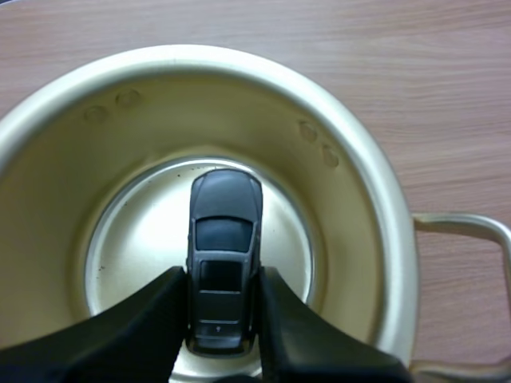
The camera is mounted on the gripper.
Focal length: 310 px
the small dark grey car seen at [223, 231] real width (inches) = 1.0
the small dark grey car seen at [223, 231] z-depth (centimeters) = 10.3
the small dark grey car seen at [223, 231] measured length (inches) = 2.6
